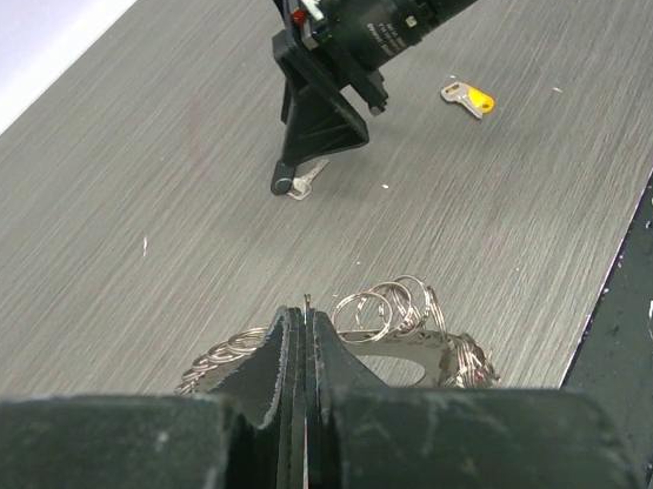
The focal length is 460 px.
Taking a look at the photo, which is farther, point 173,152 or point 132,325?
point 173,152

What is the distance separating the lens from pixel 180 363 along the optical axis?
0.377 m

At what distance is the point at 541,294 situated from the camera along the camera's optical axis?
1.124 feet

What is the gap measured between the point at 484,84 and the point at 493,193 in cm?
13.1

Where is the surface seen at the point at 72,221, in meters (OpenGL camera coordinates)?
(-0.273, 0.025, -0.487)

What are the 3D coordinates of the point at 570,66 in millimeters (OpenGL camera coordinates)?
(231, 169, -445)

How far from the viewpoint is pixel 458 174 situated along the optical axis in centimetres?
41.2

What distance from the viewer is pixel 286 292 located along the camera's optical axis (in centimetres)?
38.9

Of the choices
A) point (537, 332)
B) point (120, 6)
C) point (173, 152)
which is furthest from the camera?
point (120, 6)

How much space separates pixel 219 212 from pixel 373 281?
17.1 centimetres

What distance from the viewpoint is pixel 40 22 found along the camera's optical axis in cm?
62.0

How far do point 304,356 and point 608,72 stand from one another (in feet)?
1.519

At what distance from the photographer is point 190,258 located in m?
0.430

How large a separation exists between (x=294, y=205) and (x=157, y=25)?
0.397 meters

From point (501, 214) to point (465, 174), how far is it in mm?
51

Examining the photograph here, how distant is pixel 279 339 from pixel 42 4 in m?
0.717

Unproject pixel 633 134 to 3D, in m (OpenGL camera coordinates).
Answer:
(0.258, 0.092, -0.394)

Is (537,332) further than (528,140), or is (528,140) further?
(528,140)

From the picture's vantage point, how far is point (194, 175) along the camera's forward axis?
18.95 inches

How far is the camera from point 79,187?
511mm

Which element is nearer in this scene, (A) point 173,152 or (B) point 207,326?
(B) point 207,326

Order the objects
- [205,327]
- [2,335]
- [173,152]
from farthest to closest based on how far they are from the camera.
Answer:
[173,152], [2,335], [205,327]

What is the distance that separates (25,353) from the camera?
0.416m
